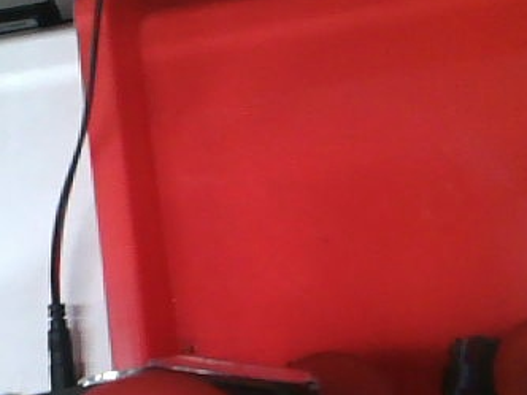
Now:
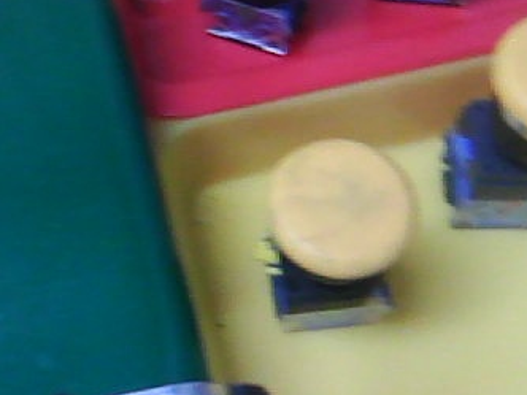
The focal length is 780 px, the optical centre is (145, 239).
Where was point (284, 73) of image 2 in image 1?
out of view
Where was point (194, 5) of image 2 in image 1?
hidden
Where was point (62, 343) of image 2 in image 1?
out of view
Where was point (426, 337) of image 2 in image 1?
out of view
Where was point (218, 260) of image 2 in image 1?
out of view
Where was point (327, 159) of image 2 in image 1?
out of view
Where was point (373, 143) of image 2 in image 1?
out of view
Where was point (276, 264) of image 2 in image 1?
out of view
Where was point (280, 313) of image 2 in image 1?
out of view
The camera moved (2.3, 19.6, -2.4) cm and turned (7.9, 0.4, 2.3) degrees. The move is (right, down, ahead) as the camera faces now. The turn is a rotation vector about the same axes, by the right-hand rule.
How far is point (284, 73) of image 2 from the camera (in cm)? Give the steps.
Match in image 1: out of view, so can't triangulate
Depth: about 27.0 cm
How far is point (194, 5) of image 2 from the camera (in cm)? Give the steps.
Match in image 1: hidden, so can't triangulate
Depth: about 32.0 cm
